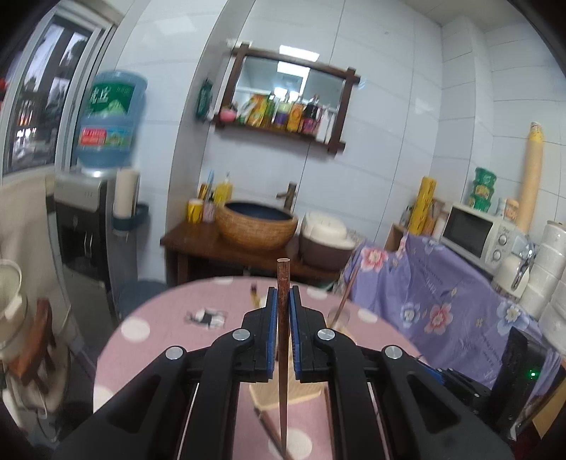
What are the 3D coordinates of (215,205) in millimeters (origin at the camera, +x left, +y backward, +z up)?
(359, -1094, 170)

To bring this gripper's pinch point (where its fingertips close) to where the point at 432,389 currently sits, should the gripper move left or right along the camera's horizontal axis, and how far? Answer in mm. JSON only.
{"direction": "right", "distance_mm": 47}

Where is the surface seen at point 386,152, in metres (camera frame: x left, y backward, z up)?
(-0.653, -1.195, 0.538)

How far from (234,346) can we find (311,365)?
0.097 ft

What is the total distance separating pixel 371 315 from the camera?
63.9 cm

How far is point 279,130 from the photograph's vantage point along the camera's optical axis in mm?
1046

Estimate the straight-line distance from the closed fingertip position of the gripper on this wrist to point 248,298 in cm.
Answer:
50.2

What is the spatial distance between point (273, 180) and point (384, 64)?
111.9cm

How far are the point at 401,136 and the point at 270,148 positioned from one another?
861 mm

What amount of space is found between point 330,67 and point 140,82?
39.57 inches

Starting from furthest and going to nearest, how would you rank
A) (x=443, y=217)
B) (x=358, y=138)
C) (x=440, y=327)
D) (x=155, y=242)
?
(x=358, y=138) > (x=443, y=217) > (x=155, y=242) > (x=440, y=327)

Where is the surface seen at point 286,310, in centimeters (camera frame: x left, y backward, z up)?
(-0.2, -12.0, -4.2)

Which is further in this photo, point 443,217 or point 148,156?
point 443,217

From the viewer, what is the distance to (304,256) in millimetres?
905

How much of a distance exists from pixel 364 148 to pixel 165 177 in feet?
3.611

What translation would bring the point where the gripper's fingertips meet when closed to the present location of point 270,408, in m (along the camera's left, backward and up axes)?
(0.023, -0.161, -0.263)

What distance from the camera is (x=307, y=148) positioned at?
3.841 feet

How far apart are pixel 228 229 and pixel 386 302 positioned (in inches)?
30.17

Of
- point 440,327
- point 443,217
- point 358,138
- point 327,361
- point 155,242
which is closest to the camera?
point 327,361

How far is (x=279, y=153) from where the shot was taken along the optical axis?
1.172 m

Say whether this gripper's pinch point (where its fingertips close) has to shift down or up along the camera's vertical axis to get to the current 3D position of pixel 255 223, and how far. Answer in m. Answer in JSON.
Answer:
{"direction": "up", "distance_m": 0.091}

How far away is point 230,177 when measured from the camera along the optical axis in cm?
119.6

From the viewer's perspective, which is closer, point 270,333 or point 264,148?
point 270,333

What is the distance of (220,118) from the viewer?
1.005m

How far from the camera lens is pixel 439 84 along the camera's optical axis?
1.008 metres

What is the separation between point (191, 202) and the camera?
1058 mm

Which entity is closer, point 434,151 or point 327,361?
point 327,361
